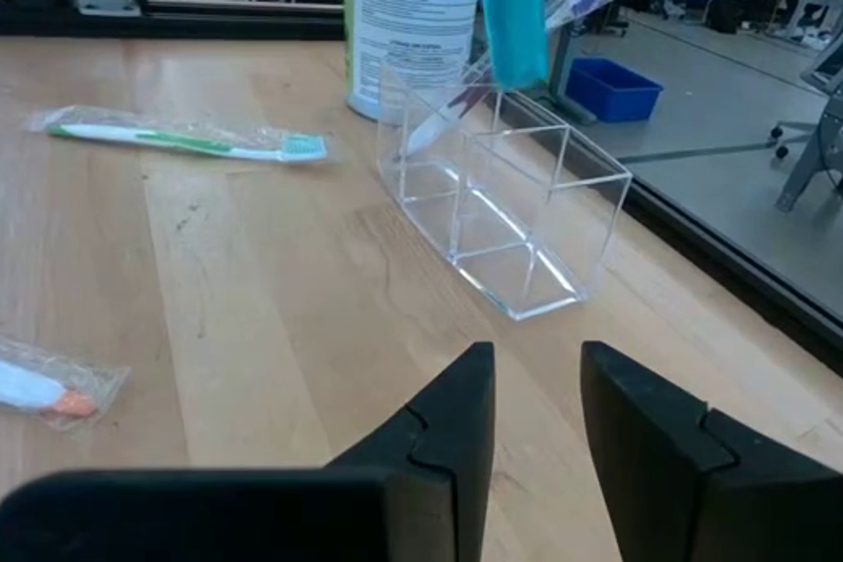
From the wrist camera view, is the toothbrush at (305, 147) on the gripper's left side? Yes.
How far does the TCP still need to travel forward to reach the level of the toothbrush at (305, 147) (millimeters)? 283
